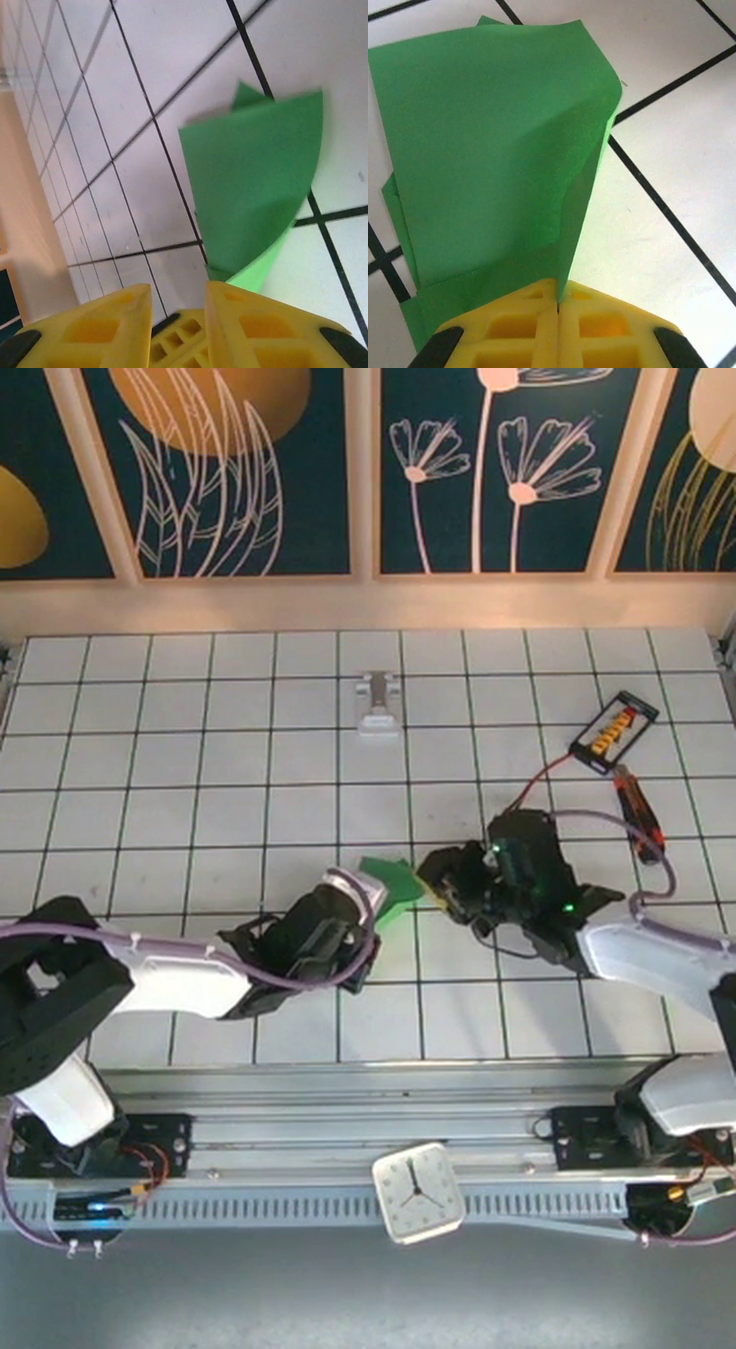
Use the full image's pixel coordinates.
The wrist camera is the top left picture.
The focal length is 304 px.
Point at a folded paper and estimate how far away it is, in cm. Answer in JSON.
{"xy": [256, 176], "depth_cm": 16.3}
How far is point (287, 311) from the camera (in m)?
0.070
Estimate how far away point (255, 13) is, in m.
0.140
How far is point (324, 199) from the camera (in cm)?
13.5
